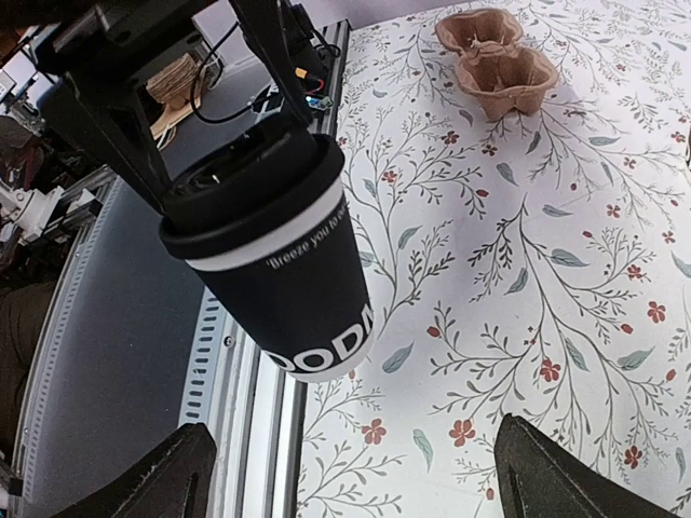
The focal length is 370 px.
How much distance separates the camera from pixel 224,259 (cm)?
~13 cm.

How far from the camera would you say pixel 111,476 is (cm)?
~30 cm.

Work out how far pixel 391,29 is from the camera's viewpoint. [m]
~0.53 m.

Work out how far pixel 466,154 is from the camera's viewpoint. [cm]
~34 cm.

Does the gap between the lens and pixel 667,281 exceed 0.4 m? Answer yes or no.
No.

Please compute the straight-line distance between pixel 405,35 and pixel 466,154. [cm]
~30 cm.

